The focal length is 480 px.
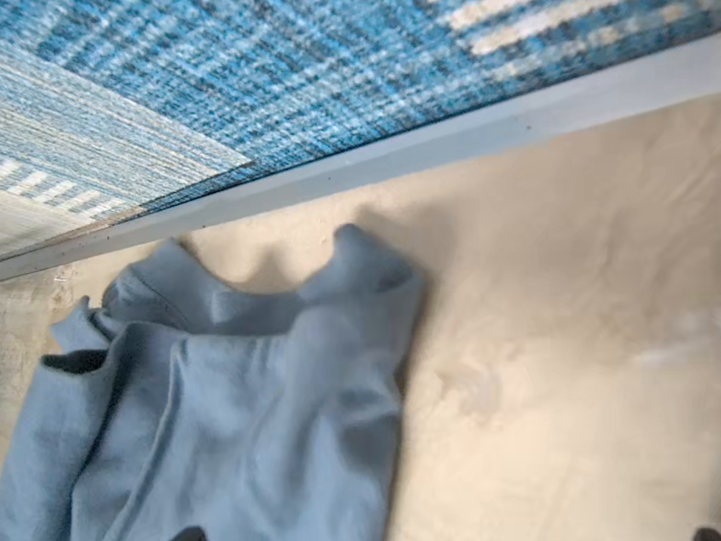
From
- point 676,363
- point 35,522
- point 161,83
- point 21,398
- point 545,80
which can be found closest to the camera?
point 676,363

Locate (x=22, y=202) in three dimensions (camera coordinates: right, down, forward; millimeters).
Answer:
(-228, -43, 387)

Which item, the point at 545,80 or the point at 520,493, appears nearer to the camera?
the point at 520,493

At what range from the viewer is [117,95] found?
0.226m

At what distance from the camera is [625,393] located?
0.109 meters

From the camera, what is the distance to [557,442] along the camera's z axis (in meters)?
0.120

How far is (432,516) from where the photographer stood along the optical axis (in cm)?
14.5

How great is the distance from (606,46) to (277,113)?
13.5 cm

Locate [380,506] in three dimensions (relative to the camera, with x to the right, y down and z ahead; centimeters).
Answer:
(0.7, 6.9, 15.2)

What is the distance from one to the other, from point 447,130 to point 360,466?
11.5 cm

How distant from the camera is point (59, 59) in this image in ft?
0.673

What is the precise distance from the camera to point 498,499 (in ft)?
0.426

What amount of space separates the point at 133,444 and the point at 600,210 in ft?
0.724

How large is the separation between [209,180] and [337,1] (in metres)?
0.171

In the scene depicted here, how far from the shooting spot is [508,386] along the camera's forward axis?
133 millimetres

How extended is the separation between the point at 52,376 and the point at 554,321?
213 millimetres

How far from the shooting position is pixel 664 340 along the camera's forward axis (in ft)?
0.343

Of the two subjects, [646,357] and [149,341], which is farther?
[149,341]

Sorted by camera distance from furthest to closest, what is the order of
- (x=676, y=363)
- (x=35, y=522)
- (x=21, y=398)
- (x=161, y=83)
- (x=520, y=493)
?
(x=21, y=398)
(x=35, y=522)
(x=161, y=83)
(x=520, y=493)
(x=676, y=363)

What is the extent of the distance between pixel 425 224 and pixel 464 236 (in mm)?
17

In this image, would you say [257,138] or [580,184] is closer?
[580,184]

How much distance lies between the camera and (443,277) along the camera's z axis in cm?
15.5

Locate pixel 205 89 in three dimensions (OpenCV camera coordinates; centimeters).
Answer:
(-5.9, -6.7, 21.0)
